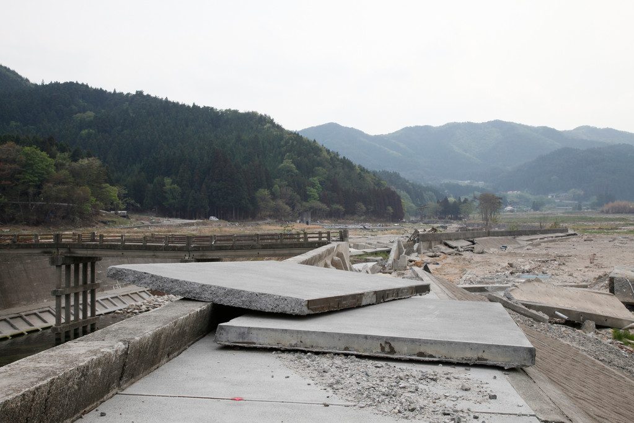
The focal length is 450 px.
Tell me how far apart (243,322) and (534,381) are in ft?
9.01

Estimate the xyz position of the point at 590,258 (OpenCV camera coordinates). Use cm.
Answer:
(1903, 325, 3159)

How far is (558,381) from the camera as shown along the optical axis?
4.75 metres

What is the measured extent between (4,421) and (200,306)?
2.67m

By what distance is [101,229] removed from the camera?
6669cm

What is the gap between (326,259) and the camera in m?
17.5

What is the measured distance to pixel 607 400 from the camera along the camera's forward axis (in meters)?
5.07

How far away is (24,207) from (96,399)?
7771cm

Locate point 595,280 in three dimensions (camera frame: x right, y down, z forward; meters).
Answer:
(11.41, 2.83, 18.61)

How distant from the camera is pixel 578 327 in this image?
449 inches

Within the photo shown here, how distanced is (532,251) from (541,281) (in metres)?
30.2

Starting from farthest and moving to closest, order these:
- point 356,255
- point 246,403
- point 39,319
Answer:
point 356,255, point 39,319, point 246,403

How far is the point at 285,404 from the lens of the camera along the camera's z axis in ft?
10.6

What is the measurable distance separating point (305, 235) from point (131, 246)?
35.3ft

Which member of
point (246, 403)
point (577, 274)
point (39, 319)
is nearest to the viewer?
point (246, 403)

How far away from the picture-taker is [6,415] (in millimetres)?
2258

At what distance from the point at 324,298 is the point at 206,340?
4.36 feet

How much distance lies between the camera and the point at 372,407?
3195 mm

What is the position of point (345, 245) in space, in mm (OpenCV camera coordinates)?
(1568, 1892, 25016)

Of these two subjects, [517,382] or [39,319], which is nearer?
[517,382]

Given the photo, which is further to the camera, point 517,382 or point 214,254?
point 214,254

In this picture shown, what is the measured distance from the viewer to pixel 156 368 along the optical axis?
153 inches
